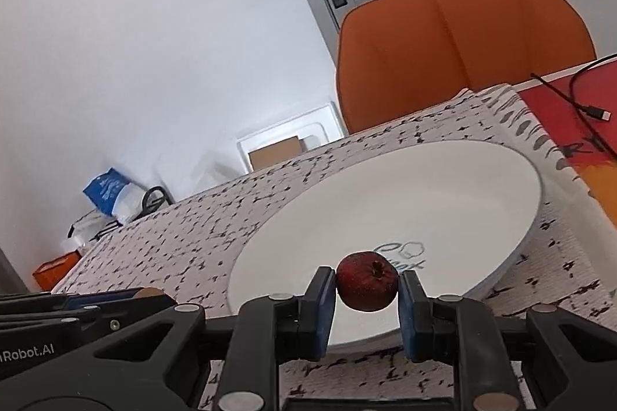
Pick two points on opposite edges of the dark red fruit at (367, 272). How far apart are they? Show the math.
True span: about 1.9 cm
Opposite edges: (367, 251), (367, 312)
Span in pixels = 312 - 251 = 61 px
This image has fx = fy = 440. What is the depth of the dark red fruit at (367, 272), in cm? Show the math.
Distance from the camera = focal length * true span / span in pixels = 440 * 1.9 / 61 = 13.7 cm
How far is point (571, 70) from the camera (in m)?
0.498
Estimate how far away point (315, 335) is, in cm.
9.4
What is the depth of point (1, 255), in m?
2.010
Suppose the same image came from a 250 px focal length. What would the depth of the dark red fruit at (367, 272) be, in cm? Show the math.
Distance from the camera = focal length * true span / span in pixels = 250 * 1.9 / 61 = 7.8 cm
